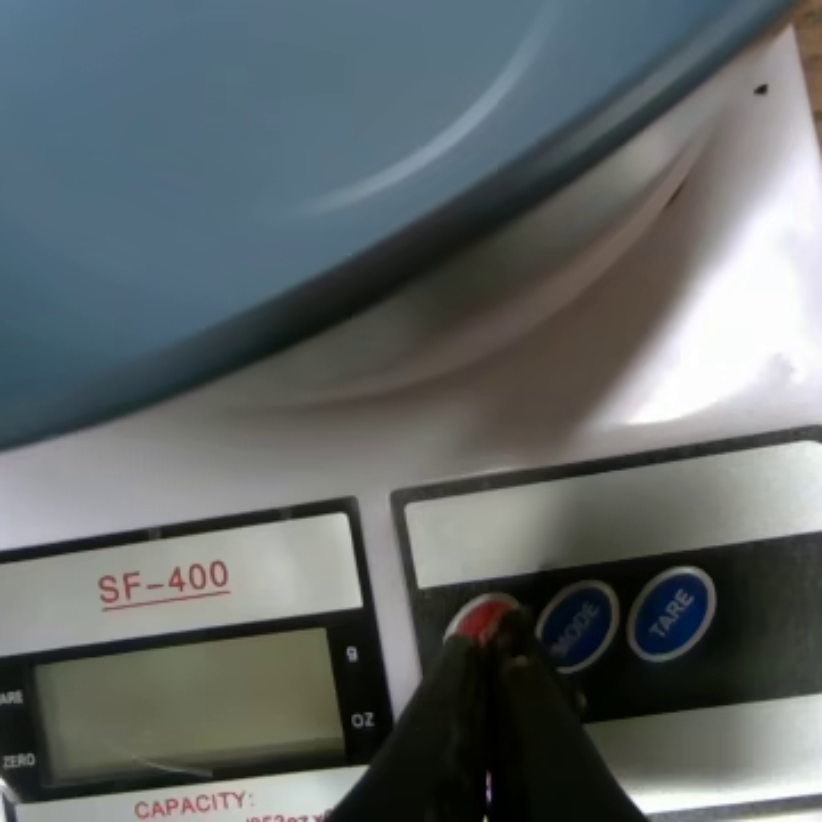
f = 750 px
Relative to the display at (186, 708), is steering to the right a move toward or away from it? Answer: Away from
In an unaltered print of this photo, which half, left or right, should you tell a friend to check for the part of the scale at (220, 560)? Answer: Left
